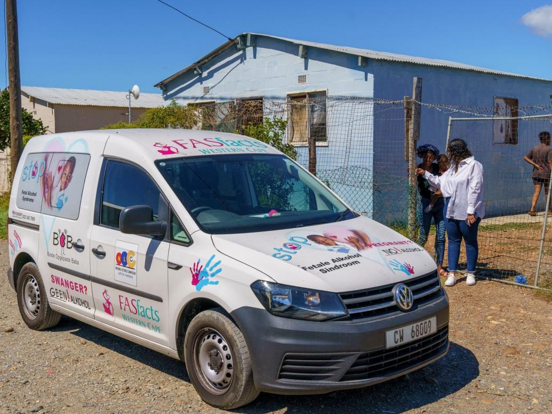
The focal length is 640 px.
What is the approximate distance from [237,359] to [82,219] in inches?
83.1

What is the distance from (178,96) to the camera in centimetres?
1637

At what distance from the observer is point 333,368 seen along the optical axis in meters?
4.03

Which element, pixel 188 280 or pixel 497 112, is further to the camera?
pixel 497 112

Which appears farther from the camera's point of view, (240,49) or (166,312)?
(240,49)

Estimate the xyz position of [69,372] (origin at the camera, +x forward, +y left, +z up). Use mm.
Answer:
(5296, 1732, -1381)

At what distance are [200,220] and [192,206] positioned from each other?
0.51 feet

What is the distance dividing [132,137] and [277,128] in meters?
5.46

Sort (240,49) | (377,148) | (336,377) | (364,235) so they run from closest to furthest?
(336,377) → (364,235) → (377,148) → (240,49)

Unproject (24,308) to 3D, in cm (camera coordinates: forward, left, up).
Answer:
(654, 260, -105)

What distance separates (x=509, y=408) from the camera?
4481 millimetres

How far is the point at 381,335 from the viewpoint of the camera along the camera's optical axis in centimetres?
408

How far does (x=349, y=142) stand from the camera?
12522mm

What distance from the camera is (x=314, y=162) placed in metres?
10.9

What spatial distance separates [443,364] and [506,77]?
11.7 m

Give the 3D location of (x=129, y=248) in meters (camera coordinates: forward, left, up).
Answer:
(4.92, 1.14, -0.32)

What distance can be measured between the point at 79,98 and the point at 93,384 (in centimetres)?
2662

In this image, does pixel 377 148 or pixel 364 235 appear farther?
pixel 377 148

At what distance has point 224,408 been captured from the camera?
14.3 feet

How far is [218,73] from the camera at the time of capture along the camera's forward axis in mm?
15341

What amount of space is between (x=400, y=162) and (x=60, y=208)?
323 inches

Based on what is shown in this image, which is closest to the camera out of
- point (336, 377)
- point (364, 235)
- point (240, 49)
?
point (336, 377)

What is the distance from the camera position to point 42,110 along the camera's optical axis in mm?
28120
